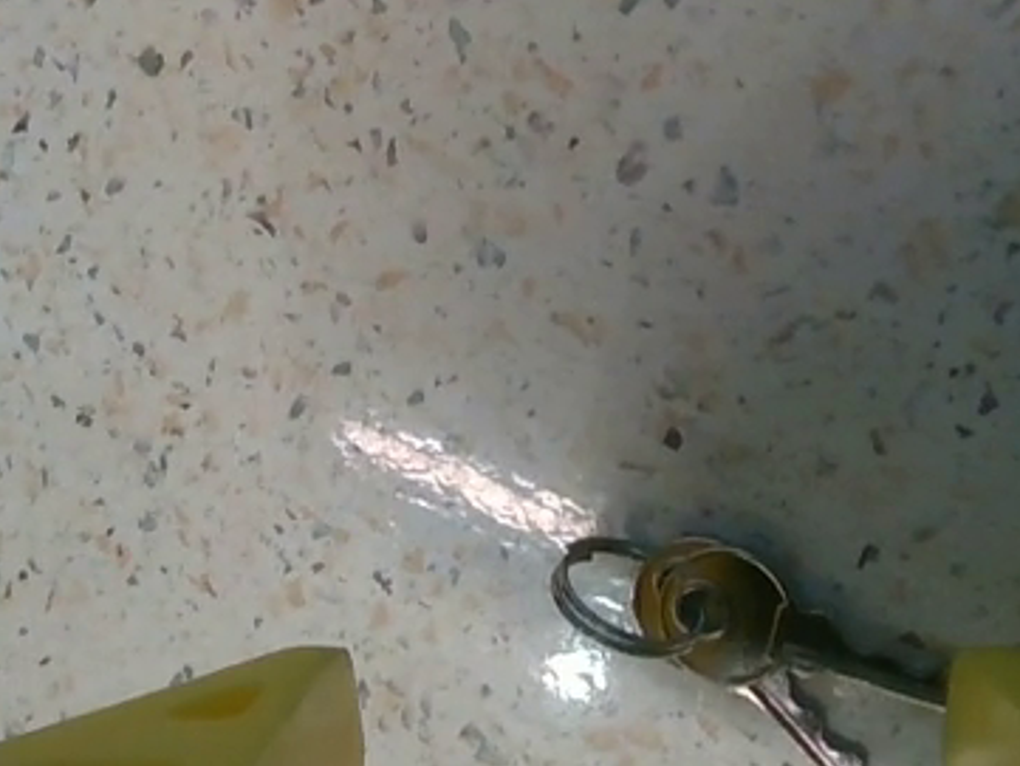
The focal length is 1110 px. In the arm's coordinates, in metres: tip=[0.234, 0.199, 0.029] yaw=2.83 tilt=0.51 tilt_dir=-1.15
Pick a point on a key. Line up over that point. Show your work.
Key: pixel (716, 614)
Going straight down, the gripper lands at: (713, 625)
Gap right in the image ≈ 0.001 m
Gap up in the image ≈ 0.001 m
Image right, in the arm's axes = (cos(yaw), sin(yaw)) = (cos(2.83), sin(2.83)) = (-0.952, 0.307)
Image up, in the arm's axes = (-sin(yaw), cos(yaw)) = (-0.307, -0.952)
Move = gap right * image right + gap up * image up = 0.001 * (-0.952, 0.307) + 0.001 * (-0.307, -0.952) = (-0.001, -0.001) m
Target = tip + move = (0.234, 0.199) + (-0.001, -0.001) = (0.233, 0.198) m
Distance to move = sqrt((-0.001)^2 + (-0.001)^2) = 0.001 m
Lined up before moving (within 0.02 m)? 0.001 < 0.02, so yes
